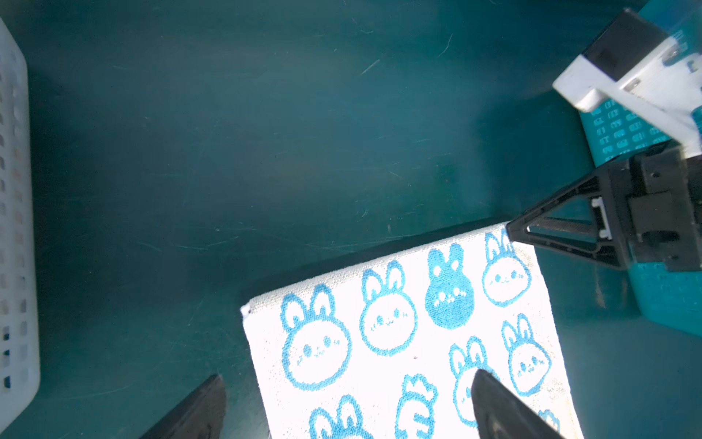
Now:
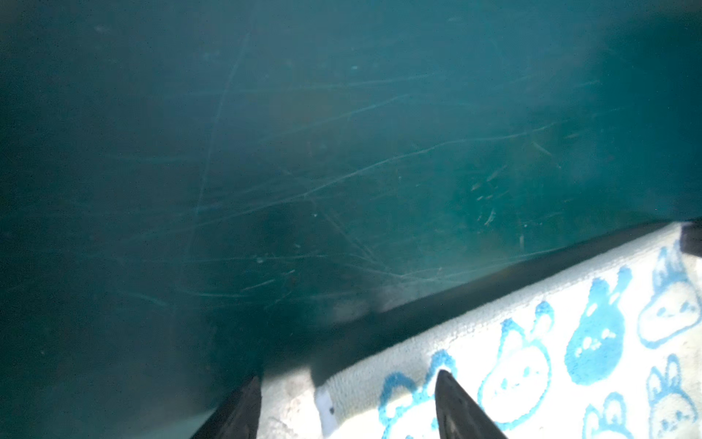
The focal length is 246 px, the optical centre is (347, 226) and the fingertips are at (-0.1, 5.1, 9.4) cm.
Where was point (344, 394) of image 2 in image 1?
[257, 303]
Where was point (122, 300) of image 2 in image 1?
[137, 246]
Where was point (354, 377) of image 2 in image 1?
[265, 295]
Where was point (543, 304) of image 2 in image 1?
[393, 262]
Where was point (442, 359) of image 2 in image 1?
[321, 288]
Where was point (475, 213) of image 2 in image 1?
[354, 210]
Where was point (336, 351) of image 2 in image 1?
[263, 287]
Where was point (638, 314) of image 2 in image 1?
[480, 279]
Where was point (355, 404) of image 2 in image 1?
[263, 308]
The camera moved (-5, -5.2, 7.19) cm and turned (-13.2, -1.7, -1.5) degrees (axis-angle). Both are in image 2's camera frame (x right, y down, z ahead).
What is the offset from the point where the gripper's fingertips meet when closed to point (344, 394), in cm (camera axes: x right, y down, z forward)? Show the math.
Same point in image 1: (257, 303)
Lens distortion: small
Without the rotation = (257, 303) rotated by (13.2, 1.7, 1.5) degrees = (268, 241)
Parallax in y = 241 - 394 = -153 px
Pixels from centre = 241 - 226 = 15 px
Depth = (focal length * move down - pixels from centre * move ahead) / parallax = (246 * (-5.2) - 15 * 7.19) / (-153) = (-1279.2 - 107.85) / (-153) = -1387.05 / (-153) = 9.1 cm
Right of the camera ≈ -0.1 cm
Down from the camera ≈ 5.8 cm
From the fingertips = (right, down, depth) - fingertips = (-0.1, 5.8, 9.1) - (-0.1, 5.1, 9.4) = (0.0, 0.7, -0.3) cm
Would closing now pinch that exact spot? yes
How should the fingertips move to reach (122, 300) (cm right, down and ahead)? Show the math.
Same point in image 1: (137, 246)
Lens distortion: small
Without the rotation = (137, 246) rotated by (13.2, 1.7, 1.5) degrees = (148, 184)
Parallax in y = 184 - 300 = -116 px
Pixels from centre = 184 - 226 = -42 px
Depth = (focal length * move down - pixels from centre * move ahead) / parallax = (246 * (-5.2) - (-42) * 7.19) / (-116) = (-1279.2 - (-301.98)) / (-116) = -977.22 / (-116) = 8.4 cm
Right of the camera ≈ -7.8 cm
Down from the camera ≈ 2.4 cm
From the fingertips = (right, down, depth) - fingertips = (-7.8, 2.4, 8.4) - (-0.1, 5.1, 9.4) = (-7.7, -2.7, -1.0) cm
Would closing now pinch that exact spot? no
